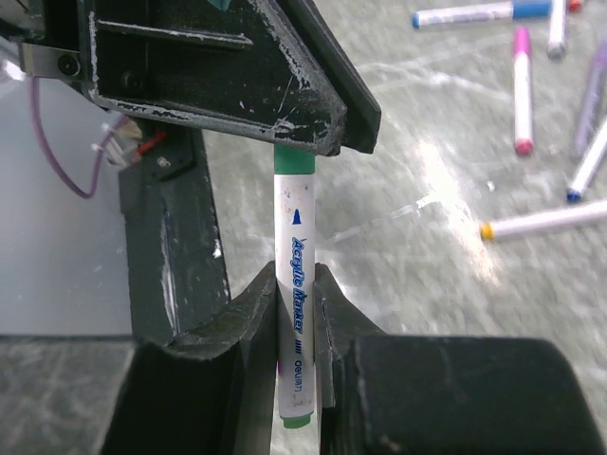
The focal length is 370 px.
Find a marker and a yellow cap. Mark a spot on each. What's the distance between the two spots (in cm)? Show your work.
Marker: pixel (294, 165), depth ≈ 11.0 cm
Yellow cap: pixel (486, 227), depth ≈ 28.8 cm
Difference in the image plane ≈ 14.2 cm
Depth difference = 28.8 - 11.0 = 17.8 cm
Distance = √(difference in the image plane² + depth difference²) = √(14.2² + 17.8²) = 22.8 cm
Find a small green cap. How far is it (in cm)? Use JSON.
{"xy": [296, 422], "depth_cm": 12.5}
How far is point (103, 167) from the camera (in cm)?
49.4
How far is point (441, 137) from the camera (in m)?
0.336
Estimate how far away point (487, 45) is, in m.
0.348
